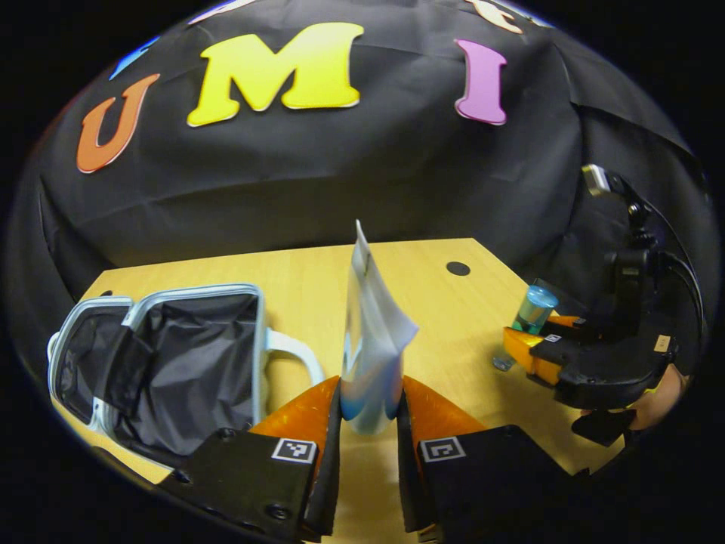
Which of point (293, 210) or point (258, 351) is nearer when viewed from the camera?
point (258, 351)

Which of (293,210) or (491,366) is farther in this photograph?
(293,210)

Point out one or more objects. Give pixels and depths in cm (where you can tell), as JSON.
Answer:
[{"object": "wooden table", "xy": [314, 280], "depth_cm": 44.0}, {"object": "small white suitcase", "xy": [171, 363]}]

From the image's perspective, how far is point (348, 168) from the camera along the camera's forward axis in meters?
0.45

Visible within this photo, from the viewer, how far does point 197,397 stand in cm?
21.2

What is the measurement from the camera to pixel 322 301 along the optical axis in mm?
393

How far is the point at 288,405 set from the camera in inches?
3.83

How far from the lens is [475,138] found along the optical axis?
1.435 feet

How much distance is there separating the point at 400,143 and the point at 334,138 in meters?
0.14

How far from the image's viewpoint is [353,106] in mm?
370

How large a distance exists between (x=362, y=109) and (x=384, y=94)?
60 mm

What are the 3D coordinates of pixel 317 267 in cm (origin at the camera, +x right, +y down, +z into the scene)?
(-9.0, -1.0, 47.6)

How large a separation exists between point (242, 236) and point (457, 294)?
464 mm

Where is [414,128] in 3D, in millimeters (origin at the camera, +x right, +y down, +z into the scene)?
(105, -340, 413)

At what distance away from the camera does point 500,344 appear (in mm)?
308

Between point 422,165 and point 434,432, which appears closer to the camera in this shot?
point 434,432

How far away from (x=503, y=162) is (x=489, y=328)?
0.47m

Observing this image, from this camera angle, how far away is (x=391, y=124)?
402 millimetres
